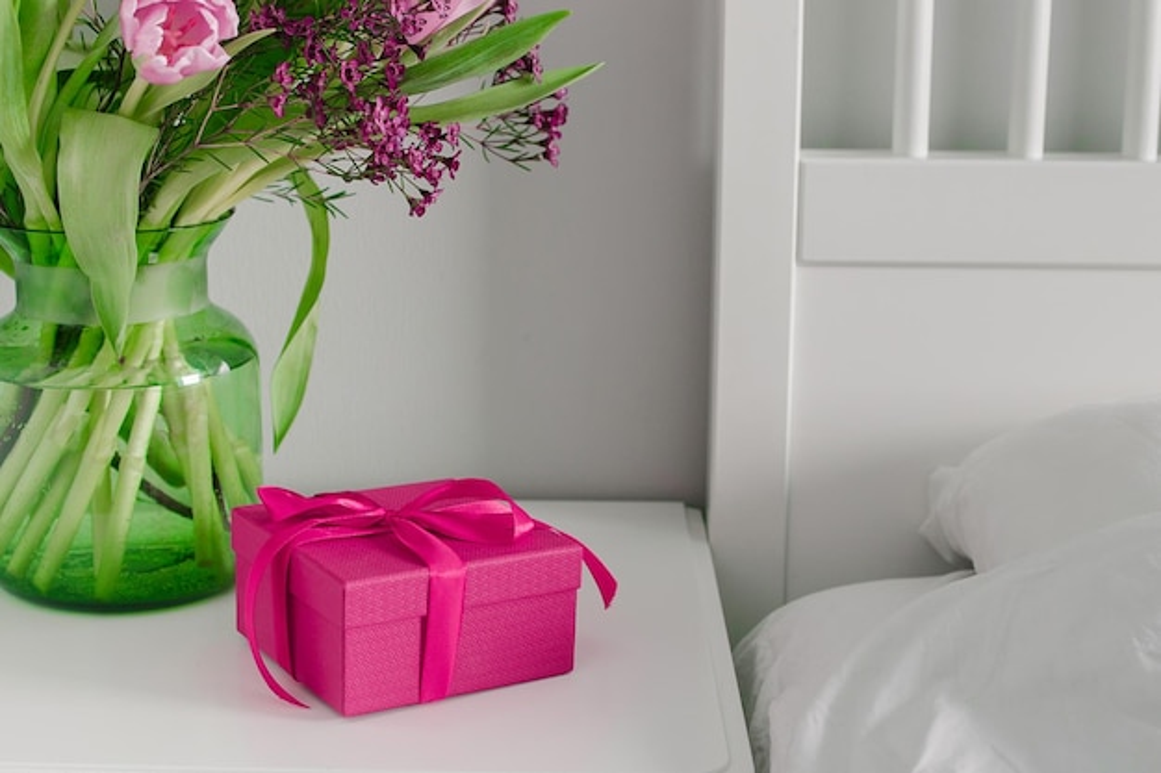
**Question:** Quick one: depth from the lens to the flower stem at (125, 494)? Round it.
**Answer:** Estimated at 118 centimetres.

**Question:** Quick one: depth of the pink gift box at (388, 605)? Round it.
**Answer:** Estimated at 110 centimetres.

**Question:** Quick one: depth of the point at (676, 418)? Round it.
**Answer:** Estimated at 142 centimetres.

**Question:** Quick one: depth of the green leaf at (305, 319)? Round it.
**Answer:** Estimated at 127 centimetres.

